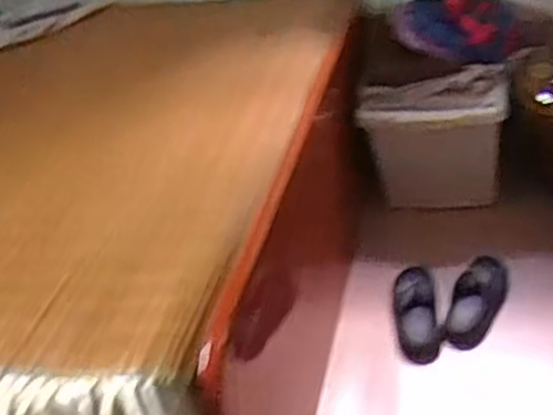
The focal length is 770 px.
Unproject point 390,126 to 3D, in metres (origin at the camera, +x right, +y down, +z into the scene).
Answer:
(0.299, -0.210, 2.007)

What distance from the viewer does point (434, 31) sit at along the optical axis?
85.95 inches

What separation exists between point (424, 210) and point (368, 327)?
54.9 cm

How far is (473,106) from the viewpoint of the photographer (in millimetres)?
1996

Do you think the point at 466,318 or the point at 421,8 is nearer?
the point at 466,318

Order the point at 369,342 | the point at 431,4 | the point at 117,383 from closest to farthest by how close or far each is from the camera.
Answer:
the point at 117,383 → the point at 369,342 → the point at 431,4

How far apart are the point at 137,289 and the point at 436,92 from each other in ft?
3.649

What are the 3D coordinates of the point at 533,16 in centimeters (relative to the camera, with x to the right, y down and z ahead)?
(74.8, -55.9, 215.3)

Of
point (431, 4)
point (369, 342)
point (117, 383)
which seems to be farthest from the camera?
point (431, 4)

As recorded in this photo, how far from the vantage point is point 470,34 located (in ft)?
7.027

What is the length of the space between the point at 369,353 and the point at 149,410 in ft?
2.661

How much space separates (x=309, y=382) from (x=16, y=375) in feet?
3.013

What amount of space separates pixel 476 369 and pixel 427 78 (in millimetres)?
824

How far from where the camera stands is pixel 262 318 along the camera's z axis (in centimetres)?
192.9

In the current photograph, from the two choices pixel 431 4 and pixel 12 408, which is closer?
pixel 12 408

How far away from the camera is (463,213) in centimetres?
226.7

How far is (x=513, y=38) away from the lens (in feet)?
7.030

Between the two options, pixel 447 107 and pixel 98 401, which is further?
pixel 447 107

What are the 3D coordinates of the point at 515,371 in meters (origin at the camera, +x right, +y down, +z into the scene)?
(0.594, 0.410, 1.890)

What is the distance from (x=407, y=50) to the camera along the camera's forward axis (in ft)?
7.126

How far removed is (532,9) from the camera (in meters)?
2.210

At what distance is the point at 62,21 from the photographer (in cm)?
228.8

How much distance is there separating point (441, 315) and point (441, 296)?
48mm
